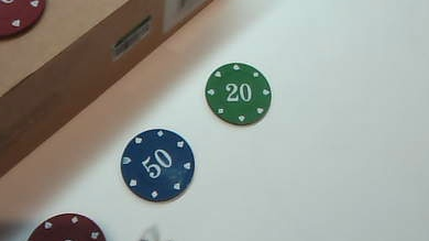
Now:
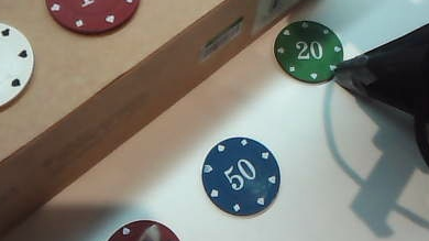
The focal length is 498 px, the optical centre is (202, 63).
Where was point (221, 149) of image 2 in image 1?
[138, 141]
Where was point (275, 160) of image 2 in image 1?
[190, 147]
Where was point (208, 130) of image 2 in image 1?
[125, 125]
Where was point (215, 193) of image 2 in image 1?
[133, 182]
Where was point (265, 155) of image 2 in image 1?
[180, 144]
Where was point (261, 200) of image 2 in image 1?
[177, 185]
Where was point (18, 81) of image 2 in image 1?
out of view
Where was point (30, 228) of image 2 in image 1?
out of view
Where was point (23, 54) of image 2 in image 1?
out of view
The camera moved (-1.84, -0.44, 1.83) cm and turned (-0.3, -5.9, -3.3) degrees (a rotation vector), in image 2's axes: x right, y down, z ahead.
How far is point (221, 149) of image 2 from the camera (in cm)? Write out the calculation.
Same point in image 1: (138, 141)
Lens distortion: small
Without the rotation = (138, 141) rotated by (0.3, 5.9, 3.3) degrees = (185, 135)
Disparity in x = 185 − 221 = -36 px
Pixels from centre = 185 − 202 = -17 px
Depth = (focal length × move right − pixels from centre × move ahead) ÷ disparity = (498 × (-1.84) − (-17) × 1.83) ÷ (-36) = (-916.32 − (-31.11)) ÷ (-36) = -885.21 ÷ (-36) = 24.6 cm
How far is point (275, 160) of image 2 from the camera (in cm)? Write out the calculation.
Same point in image 1: (190, 147)
Lens distortion: small
Without the rotation = (190, 147) rotated by (0.3, 5.9, 3.3) degrees = (237, 145)
Disparity in x = 237 − 275 = -38 px
Pixels from centre = 237 − 202 = 35 px
Depth = (focal length × move right − pixels from centre × move ahead) ÷ disparity = (498 × (-1.84) − 35 × 1.83) ÷ (-38) = (-916.32 − 64.05) ÷ (-38) = -980.37 ÷ (-38) = 25.8 cm
